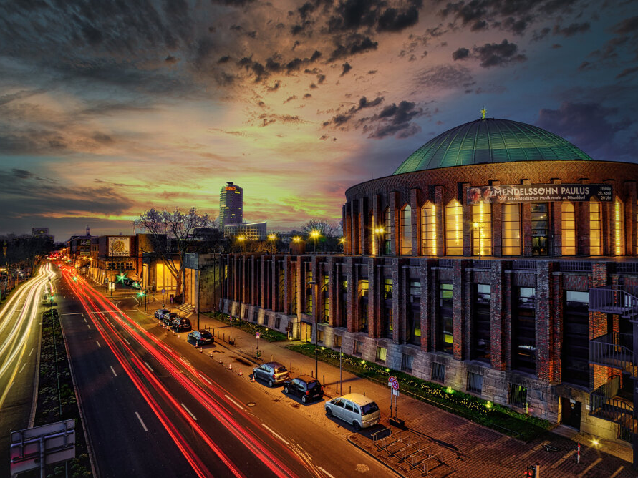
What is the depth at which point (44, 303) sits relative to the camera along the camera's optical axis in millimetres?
68366

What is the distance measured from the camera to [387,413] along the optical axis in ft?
74.9

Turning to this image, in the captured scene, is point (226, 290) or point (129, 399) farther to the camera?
point (226, 290)

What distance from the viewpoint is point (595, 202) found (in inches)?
1296

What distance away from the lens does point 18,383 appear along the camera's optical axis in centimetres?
2785

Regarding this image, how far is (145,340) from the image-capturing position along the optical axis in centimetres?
4171

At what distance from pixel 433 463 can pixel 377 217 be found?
2827 cm

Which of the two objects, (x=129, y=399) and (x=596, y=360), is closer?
(x=596, y=360)

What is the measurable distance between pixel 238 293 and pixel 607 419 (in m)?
47.8

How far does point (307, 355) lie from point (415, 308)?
12289 mm

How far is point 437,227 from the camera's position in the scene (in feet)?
120

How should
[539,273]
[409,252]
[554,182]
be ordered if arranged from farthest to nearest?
[409,252] > [554,182] > [539,273]

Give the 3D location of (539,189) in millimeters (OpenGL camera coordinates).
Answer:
(18806, 4168, -31184)

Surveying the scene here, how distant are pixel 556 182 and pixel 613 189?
4797 millimetres

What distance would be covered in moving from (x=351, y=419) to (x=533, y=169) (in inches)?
1091

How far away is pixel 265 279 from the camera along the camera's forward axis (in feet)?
163

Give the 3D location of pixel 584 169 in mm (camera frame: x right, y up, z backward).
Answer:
(24364, 6387, -33538)

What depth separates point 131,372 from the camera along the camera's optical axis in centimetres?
3058

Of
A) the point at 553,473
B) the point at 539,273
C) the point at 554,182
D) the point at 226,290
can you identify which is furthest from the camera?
the point at 226,290

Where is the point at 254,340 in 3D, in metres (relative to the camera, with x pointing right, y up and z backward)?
(-7.34, -11.66, -41.75)

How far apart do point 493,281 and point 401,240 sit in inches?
625

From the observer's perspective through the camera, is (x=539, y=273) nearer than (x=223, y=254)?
Yes

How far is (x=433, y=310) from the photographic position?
28362 millimetres
